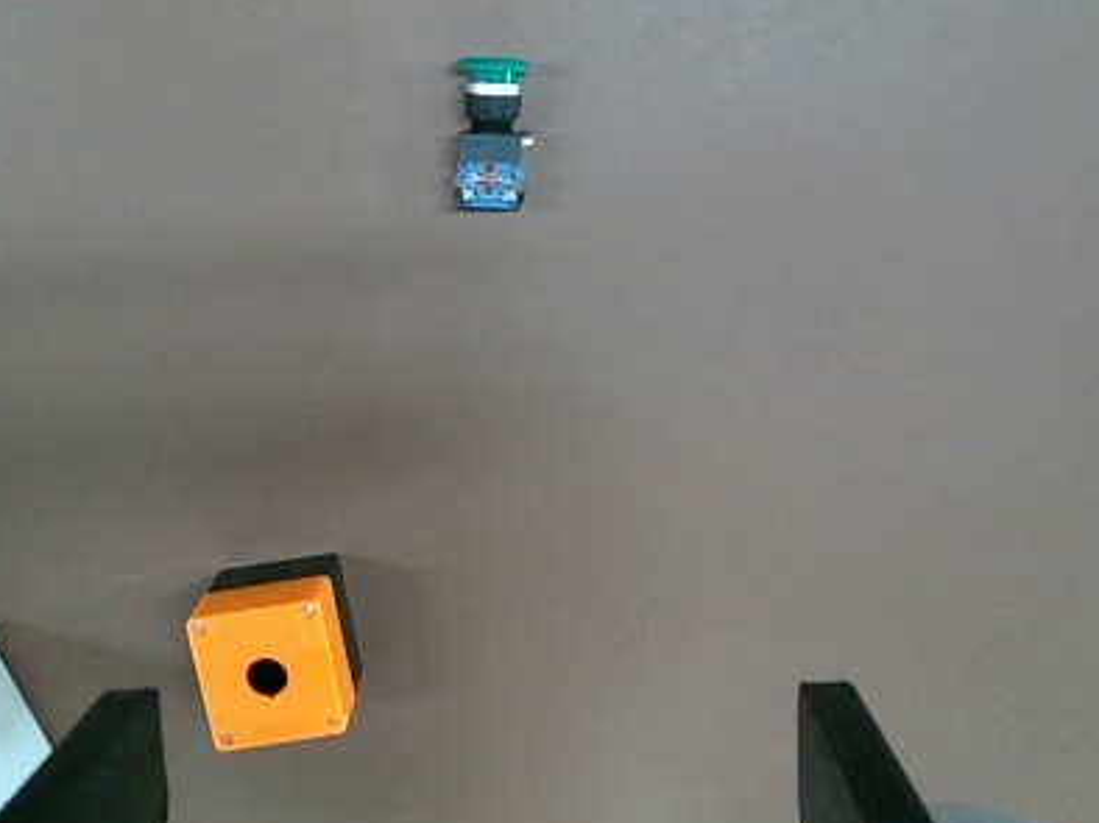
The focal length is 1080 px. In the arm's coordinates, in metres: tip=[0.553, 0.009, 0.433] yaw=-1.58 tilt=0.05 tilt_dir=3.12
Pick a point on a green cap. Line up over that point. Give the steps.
Green cap: at (481, 68)
Going straight down, the gripper lands at: (526, 287)
Gap right in the image: about -0.020 m
Gap up in the image: about 0.117 m
Image right, in the arm's axes = (cos(yaw), sin(yaw)) = (cos(-1.58), sin(-1.58)) = (-0.009, -1.000)
Image up, in the arm's axes = (-sin(yaw), cos(yaw)) = (1.000, -0.009)
Move = gap right * image right + gap up * image up = -0.020 * (-0.009, -1.000) + 0.117 * (1.000, -0.009) = (0.117, 0.019) m
Target = tip + move = (0.553, 0.009) + (0.117, 0.019) = (0.670, 0.028) m
Distance to move = sqrt(0.117^2 + 0.019^2) = 0.119 m
Lined up before moving (within 0.02 m)? 0.119 >= 0.02, so no
